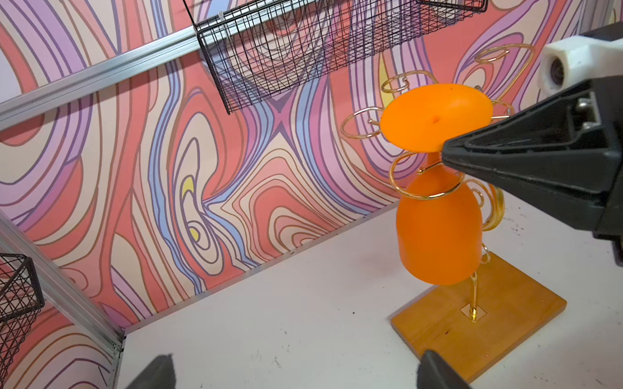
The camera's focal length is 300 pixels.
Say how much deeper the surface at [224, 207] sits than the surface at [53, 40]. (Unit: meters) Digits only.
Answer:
0.212
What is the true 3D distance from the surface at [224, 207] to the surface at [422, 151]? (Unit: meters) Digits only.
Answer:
0.488
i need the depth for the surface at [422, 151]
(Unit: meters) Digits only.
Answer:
0.223
